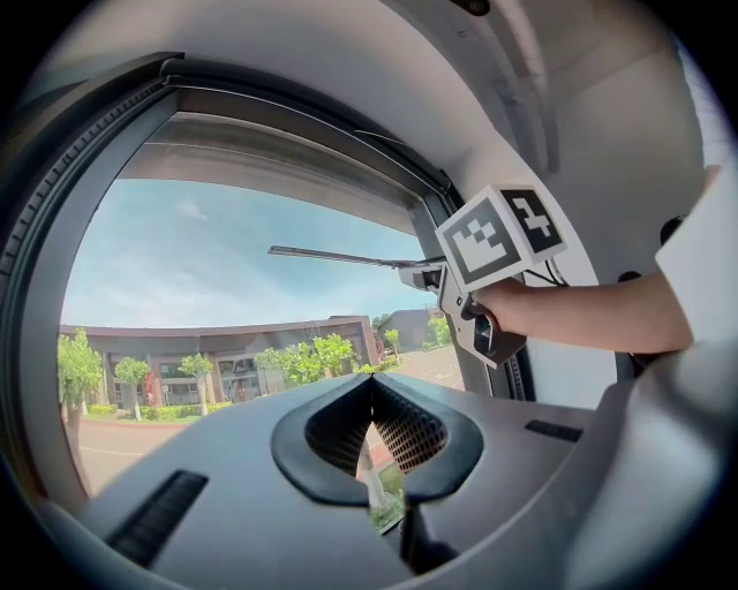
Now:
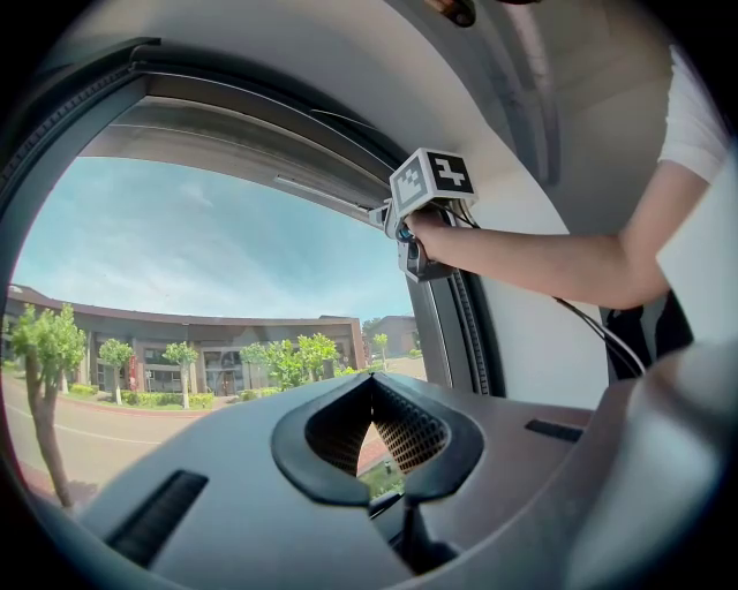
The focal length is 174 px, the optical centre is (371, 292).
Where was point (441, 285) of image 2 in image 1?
hidden
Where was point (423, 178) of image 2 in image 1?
moved
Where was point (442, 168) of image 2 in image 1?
moved
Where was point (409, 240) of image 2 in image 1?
moved
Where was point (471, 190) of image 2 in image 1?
moved
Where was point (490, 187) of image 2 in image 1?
hidden
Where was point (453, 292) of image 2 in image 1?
hidden
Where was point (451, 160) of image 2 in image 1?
moved
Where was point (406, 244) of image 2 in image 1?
moved
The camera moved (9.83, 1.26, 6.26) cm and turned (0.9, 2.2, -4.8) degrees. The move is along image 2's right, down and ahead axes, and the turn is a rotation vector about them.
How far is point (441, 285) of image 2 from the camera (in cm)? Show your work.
Match in image 1: hidden, so can't triangulate
Estimated depth ≈ 42.3 cm
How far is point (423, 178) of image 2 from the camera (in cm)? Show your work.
Match in image 1: it moved, so can't triangulate
Estimated depth ≈ 16.0 cm
